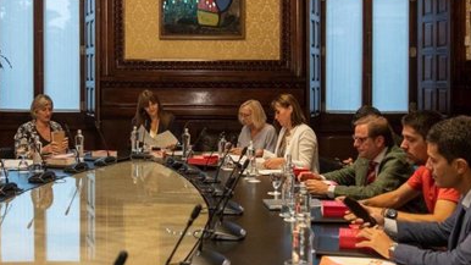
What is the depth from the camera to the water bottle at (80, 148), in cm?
624.4
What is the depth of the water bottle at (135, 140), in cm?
695.7
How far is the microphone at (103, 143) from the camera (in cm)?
629.9
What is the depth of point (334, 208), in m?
3.59
